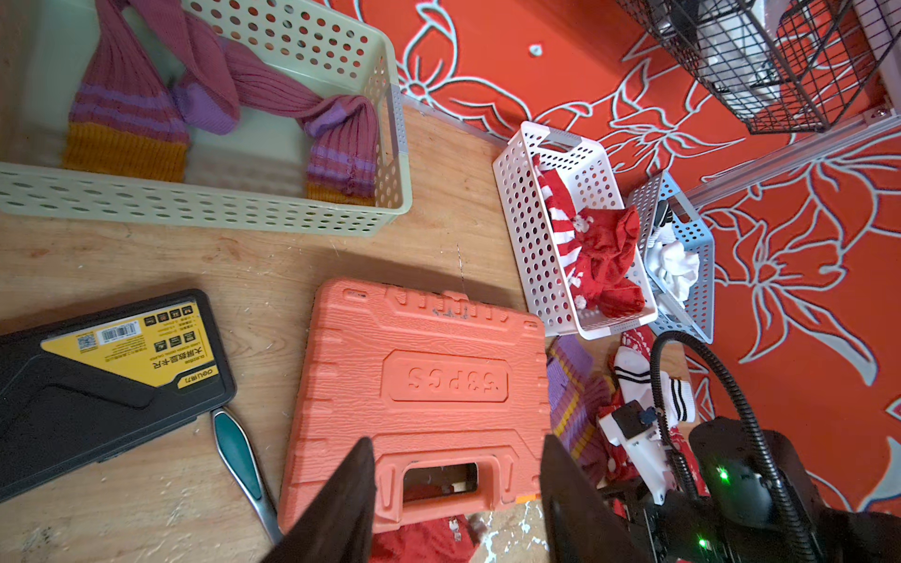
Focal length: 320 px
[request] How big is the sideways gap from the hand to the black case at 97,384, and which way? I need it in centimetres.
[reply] 23.6 centimetres to the left
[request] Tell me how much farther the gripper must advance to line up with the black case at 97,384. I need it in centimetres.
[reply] 9.2 centimetres
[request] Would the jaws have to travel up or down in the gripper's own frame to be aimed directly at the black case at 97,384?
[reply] down
